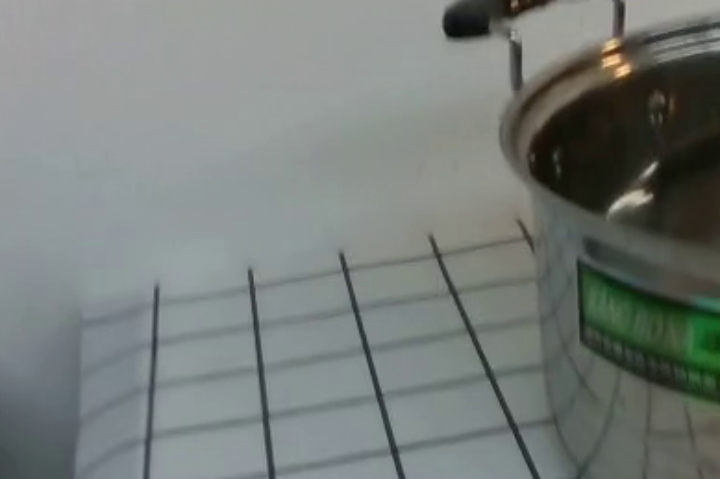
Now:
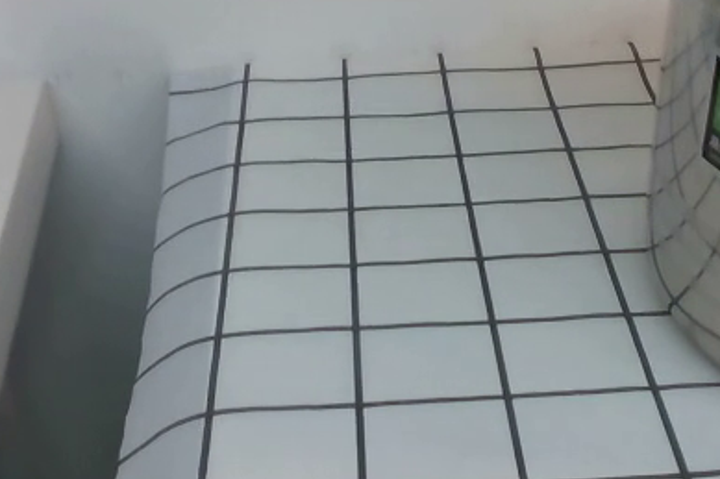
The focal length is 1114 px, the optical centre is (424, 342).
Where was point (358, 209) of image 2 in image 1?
[272, 416]
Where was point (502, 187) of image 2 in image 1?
[410, 375]
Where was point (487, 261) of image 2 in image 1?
[402, 451]
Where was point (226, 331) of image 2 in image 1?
out of view
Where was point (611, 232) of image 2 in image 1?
[517, 406]
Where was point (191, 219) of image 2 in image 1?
[109, 449]
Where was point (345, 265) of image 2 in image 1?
[263, 474]
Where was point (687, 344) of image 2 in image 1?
out of view
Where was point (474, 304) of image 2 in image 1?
out of view
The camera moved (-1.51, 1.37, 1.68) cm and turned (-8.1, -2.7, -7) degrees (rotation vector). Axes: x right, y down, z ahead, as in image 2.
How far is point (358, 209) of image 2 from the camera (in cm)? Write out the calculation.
Same point in image 1: (272, 416)
Lens distortion: small
Corrected for the turn = (272, 416) rotated by (8.1, 2.7, 7) degrees = (327, 243)
Disparity in y = 243 - 209 = 34 px
Pixels from centre = 243 - 342 = -99 px
Depth = (focal length * move down - pixels from centre * move ahead) / disparity = (1114 * 1.37 - (-99) * 1.68) / 34 = (1526.18 - (-166.32)) / 34 = 1692.5 / 34 = 49.8 cm
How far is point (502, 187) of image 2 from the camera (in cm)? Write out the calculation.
Same point in image 1: (410, 375)
Lens distortion: small
Corrected for the turn = (410, 375) rotated by (8.1, 2.7, 7) degrees = (468, 219)
Disparity in x = 468 - 502 = -34 px
Pixels from centre = 468 - 424 = 44 px
Depth = (focal length * move right - pixels from centre * move ahead) / disparity = (1114 * (-1.51) - 44 * 1.68) / (-34) = (-1682.14 - 73.92) / (-34) = -1756.06 / (-34) = 51.6 cm
